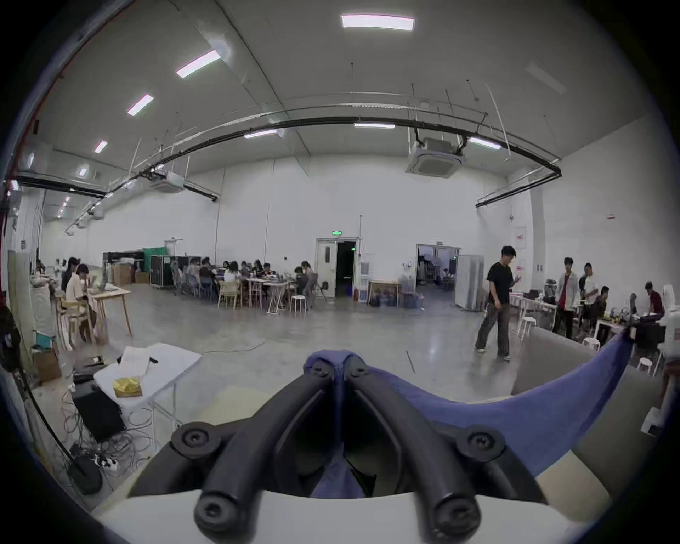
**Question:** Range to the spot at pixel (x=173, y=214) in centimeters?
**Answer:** The spot at pixel (x=173, y=214) is at a depth of 748 centimeters.

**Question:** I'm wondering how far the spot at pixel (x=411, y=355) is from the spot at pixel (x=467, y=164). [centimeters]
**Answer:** distance from the spot at pixel (x=467, y=164) to the spot at pixel (x=411, y=355) is roughly 760 centimeters

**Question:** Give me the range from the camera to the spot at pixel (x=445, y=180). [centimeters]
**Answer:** The depth of the spot at pixel (x=445, y=180) is 657 centimeters.

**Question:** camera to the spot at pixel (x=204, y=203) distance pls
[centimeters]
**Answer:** The spot at pixel (x=204, y=203) sits 733 centimeters from the camera.

